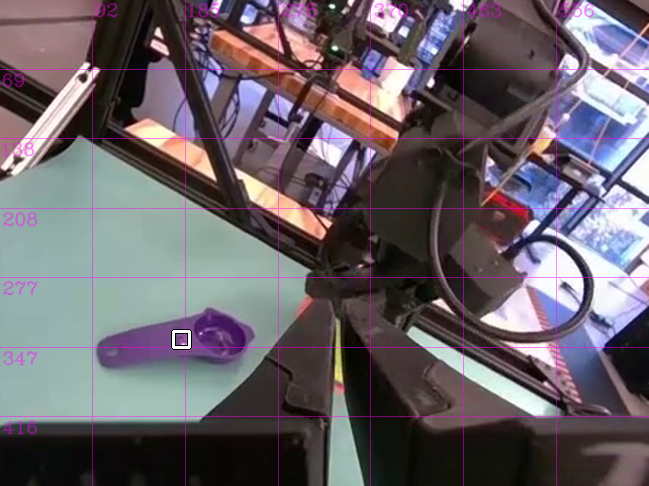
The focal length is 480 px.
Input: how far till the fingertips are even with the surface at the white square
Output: Approx. 25.0 cm
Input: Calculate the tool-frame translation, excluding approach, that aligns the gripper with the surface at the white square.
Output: Left: 11.2 cm and down: 16.0 cm
